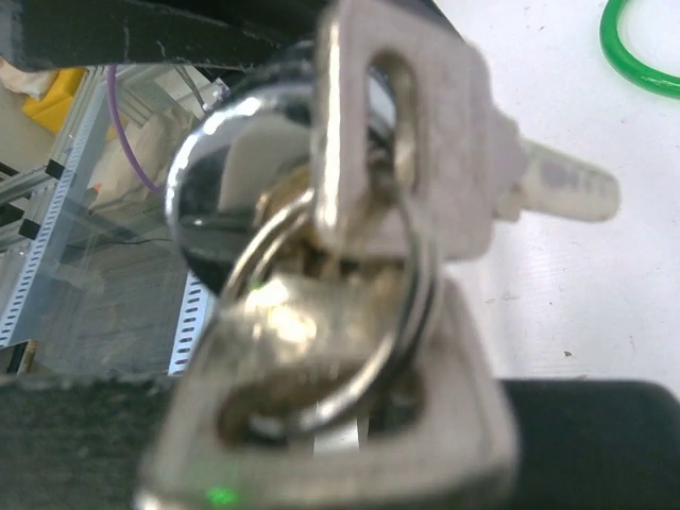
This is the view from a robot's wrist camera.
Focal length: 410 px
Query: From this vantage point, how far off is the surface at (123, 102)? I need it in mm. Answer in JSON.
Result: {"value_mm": 922}
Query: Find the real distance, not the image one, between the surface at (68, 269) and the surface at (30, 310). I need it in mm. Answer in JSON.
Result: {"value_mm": 98}
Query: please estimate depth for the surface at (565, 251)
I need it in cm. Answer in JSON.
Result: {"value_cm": 29.1}
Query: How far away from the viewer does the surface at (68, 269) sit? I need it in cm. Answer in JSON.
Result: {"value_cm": 68.7}
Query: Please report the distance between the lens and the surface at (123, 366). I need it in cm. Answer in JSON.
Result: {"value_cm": 44.7}
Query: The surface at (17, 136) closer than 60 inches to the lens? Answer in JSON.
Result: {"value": false}
